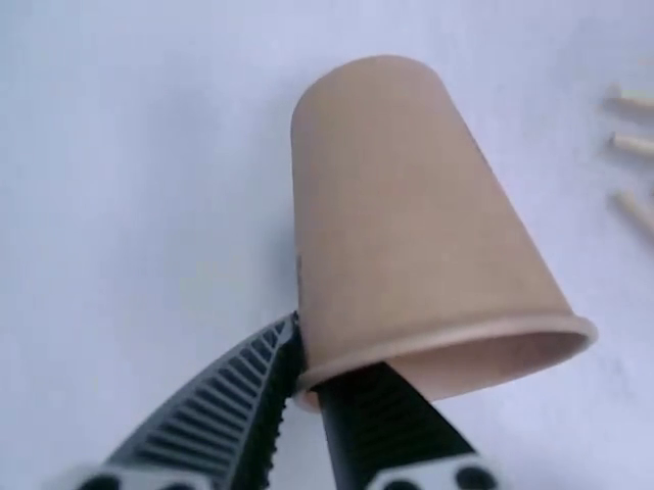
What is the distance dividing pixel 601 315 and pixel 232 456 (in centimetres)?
15.3

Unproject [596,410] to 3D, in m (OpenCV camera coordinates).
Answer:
(0.104, 0.064, 0.179)

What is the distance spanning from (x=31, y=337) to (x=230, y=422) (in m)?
0.283

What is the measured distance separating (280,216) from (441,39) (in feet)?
0.348

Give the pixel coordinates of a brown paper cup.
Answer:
[409,226]

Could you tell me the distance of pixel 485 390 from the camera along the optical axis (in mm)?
194

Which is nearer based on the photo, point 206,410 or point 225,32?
point 206,410

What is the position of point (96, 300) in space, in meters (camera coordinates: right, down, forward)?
(-0.140, 0.033, 0.281)

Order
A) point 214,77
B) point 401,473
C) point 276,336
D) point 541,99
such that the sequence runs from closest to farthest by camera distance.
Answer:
point 401,473 → point 276,336 → point 541,99 → point 214,77

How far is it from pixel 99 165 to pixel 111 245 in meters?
0.047

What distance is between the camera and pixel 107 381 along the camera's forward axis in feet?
0.924

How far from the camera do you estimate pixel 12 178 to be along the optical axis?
30.4 cm

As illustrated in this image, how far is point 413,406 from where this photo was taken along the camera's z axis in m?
0.095

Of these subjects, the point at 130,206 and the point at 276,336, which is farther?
the point at 130,206

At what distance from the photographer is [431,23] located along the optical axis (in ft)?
0.630

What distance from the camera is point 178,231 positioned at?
0.252m

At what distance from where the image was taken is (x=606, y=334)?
6.91 inches

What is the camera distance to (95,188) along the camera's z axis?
0.274 metres
